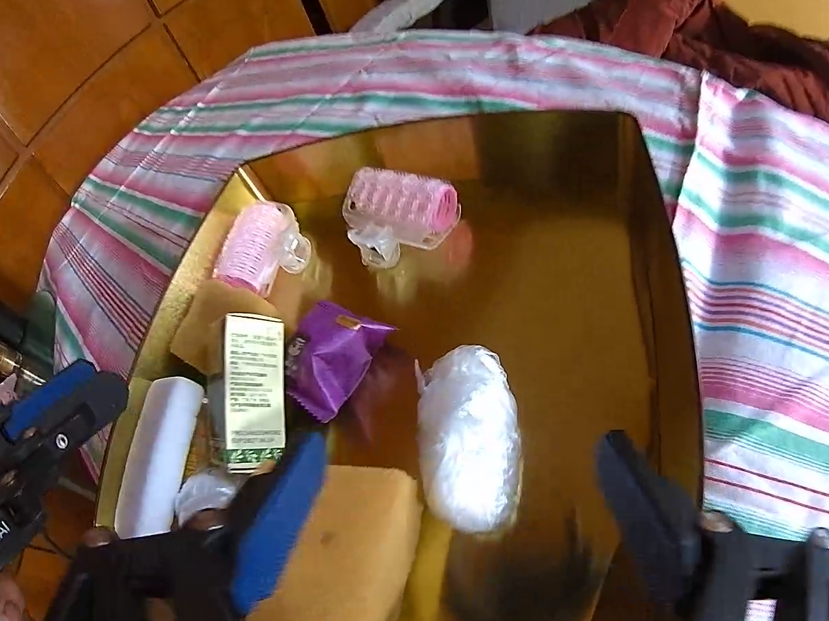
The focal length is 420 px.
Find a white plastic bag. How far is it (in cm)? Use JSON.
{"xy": [472, 437], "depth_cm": 14.9}
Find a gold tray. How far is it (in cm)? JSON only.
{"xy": [660, 222], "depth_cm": 16.9}
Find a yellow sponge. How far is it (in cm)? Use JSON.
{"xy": [331, 567], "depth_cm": 11.8}
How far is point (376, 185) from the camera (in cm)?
24.5
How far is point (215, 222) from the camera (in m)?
0.255
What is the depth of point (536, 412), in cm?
19.0
